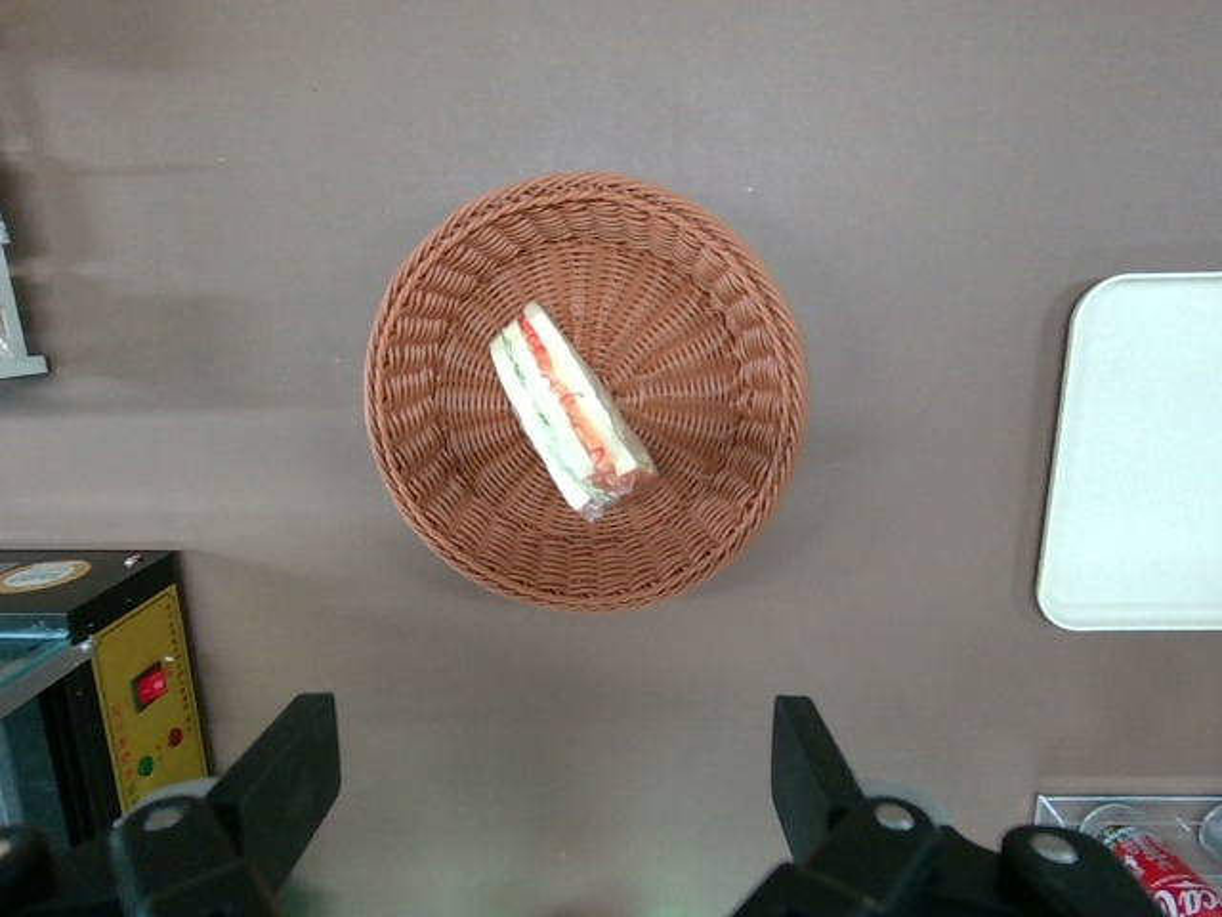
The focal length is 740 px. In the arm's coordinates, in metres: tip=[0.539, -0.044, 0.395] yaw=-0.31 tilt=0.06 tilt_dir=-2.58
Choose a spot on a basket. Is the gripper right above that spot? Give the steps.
Basket: at (659, 297)
Where the gripper would land: (611, 458)
Offset right in the image ~ 0.030 m
Offset up in the image ~ 0.093 m
Image right, in the arm's axes = (cos(yaw), sin(yaw)) = (cos(-0.31), sin(-0.31)) = (0.952, -0.305)
Image up, in the arm's axes = (-sin(yaw), cos(yaw)) = (0.305, 0.952)
Move = offset right * image right + offset up * image up = 0.030 * (0.952, -0.305) + 0.093 * (0.305, 0.952) = (0.057, 0.079) m
New position = tip + move = (0.539, -0.044) + (0.057, 0.079) = (0.596, 0.035) m
Distance to move = sqrt(0.057**2 + 0.079**2) = 0.097 m
Lined up (within 0.02 m)? 0.097 >= 0.02, so no
